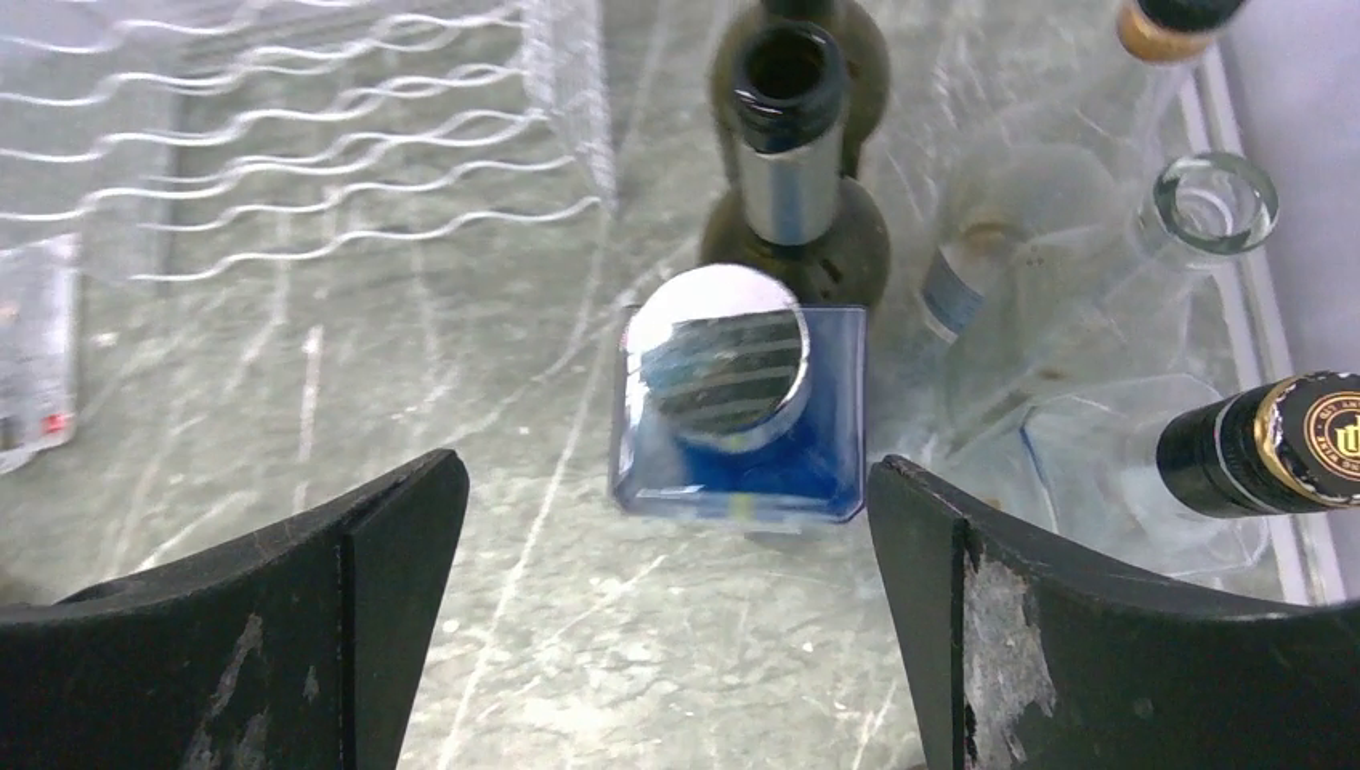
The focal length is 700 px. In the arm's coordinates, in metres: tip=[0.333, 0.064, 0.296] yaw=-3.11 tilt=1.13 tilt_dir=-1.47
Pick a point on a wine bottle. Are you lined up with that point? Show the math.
Wine bottle: at (796, 223)
Where the gripper would land if it went straight down: (755, 532)
Error right in the picture: about 0.031 m
Error up in the picture: about 0.081 m
Picture right, in the arm's axes = (cos(yaw), sin(yaw)) = (cos(-3.11), sin(-3.11)) = (-1.000, -0.032)
Picture up, in the arm's axes = (-sin(yaw), cos(yaw)) = (0.032, -1.000)
Move = error right * picture right + error up * picture up = 0.031 * (-1.000, -0.032) + 0.081 * (0.032, -1.000) = (-0.028, -0.082) m
Target = tip + move = (0.333, 0.064) + (-0.028, -0.082) = (0.305, -0.018) m
Distance to move = sqrt((-0.028)^2 + (-0.082)^2) = 0.087 m
Lined up (within 0.02 m)? 0.087 >= 0.02, so no
